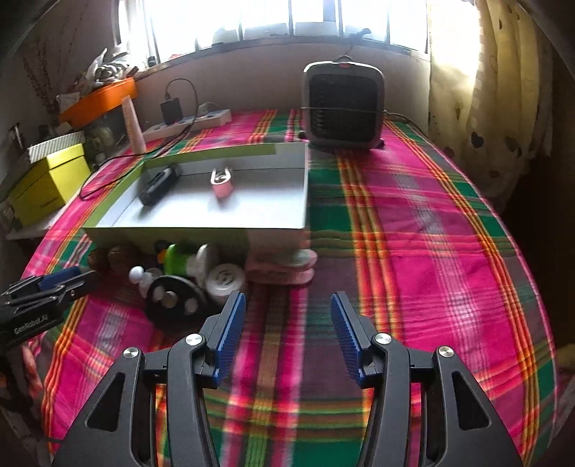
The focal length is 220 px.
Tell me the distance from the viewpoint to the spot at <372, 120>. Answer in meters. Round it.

That's 0.25 m.

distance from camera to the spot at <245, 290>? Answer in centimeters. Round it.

15 cm, roughly.

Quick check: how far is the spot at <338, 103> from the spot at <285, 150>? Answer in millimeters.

Estimated: 107 mm.

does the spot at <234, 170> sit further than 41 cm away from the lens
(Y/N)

N

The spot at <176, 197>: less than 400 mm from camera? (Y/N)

Y

